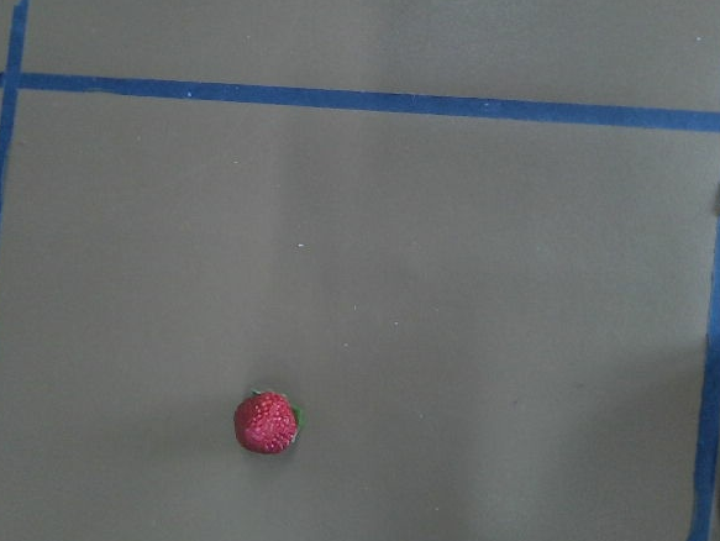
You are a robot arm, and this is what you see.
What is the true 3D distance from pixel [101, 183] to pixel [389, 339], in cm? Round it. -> Approx. 19cm.
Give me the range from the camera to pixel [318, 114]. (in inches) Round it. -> Approx. 12in.
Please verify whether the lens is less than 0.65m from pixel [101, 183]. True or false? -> True.
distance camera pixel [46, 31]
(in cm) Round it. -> Approx. 34cm.
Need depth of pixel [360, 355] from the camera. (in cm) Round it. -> Approx. 31cm.
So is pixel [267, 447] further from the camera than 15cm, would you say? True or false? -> True.
